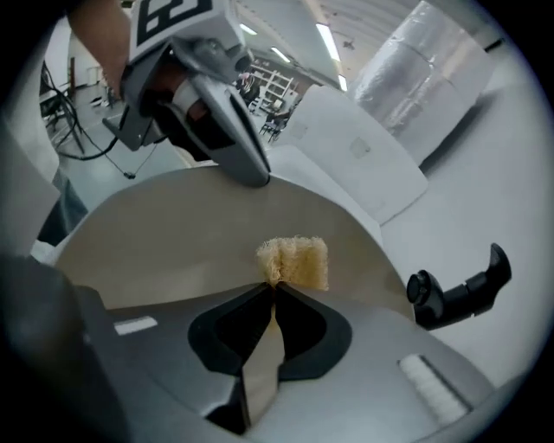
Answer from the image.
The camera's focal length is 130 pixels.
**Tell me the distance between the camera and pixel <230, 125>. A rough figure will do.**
0.07 m

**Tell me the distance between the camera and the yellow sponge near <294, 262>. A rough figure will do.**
0.12 m

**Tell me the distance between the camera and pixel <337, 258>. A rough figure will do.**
0.13 m

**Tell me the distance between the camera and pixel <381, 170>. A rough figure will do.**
0.33 m

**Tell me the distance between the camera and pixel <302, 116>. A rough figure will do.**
0.38 m

